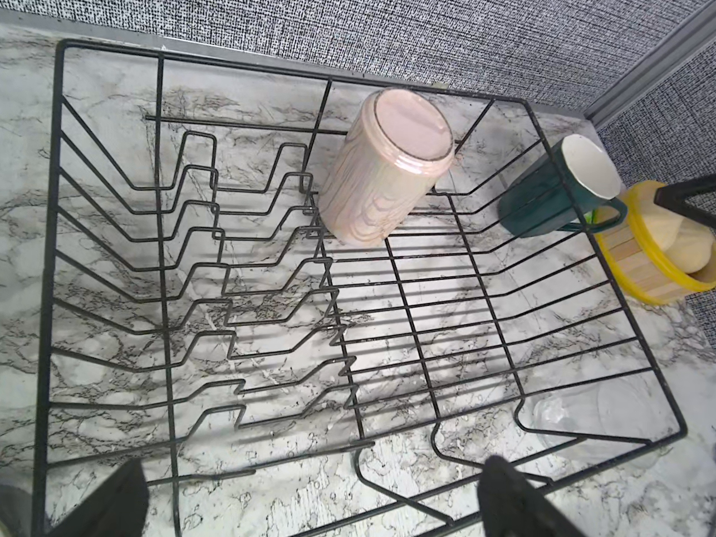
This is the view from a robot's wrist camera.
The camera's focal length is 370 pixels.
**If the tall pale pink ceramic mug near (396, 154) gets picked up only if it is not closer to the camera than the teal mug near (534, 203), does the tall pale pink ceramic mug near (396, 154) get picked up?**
no

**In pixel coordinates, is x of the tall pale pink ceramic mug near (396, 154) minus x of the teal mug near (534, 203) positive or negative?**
negative

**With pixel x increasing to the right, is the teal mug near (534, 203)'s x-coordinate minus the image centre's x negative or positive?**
positive

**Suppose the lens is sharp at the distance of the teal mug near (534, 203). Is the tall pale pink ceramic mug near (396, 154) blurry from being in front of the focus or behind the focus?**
in front of the focus

